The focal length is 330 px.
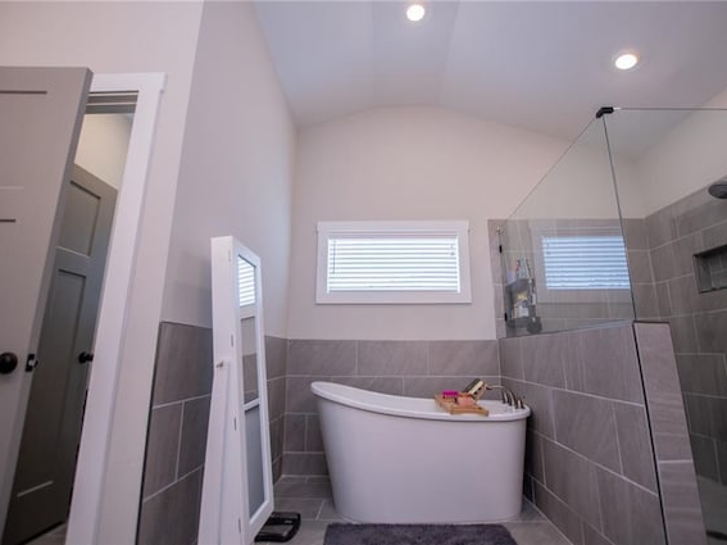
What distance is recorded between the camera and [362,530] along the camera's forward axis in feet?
5.57

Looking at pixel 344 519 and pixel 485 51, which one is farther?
pixel 485 51

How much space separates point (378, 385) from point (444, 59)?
8.32ft

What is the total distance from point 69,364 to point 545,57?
3.53 m

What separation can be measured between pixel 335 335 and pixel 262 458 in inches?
43.0

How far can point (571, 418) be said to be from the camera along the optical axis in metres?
1.59

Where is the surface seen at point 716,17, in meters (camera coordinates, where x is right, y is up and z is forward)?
(1.88, 1.36, 1.72)

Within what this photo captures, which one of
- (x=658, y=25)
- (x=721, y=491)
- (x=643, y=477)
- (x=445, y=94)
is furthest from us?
(x=445, y=94)

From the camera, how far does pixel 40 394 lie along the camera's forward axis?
69.4 inches

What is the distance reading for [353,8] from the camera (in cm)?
213

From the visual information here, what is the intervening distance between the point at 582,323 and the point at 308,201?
2215 mm

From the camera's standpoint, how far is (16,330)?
106 cm

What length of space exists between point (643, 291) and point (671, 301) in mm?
429

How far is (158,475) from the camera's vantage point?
117 centimetres

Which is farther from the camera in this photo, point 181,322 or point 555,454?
point 555,454

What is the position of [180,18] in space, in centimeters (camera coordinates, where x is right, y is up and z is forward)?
(-80, 111, 148)

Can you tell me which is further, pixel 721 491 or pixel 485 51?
pixel 485 51

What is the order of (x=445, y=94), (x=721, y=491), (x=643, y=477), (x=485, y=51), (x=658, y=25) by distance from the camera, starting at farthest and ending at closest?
(x=445, y=94) > (x=485, y=51) > (x=658, y=25) > (x=721, y=491) > (x=643, y=477)

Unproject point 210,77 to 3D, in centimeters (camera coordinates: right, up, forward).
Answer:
(-70, 90, 156)

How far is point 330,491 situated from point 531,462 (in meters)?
1.29

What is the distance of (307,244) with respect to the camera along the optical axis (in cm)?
285

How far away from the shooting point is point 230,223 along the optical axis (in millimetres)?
1750

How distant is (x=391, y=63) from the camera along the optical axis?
258 centimetres
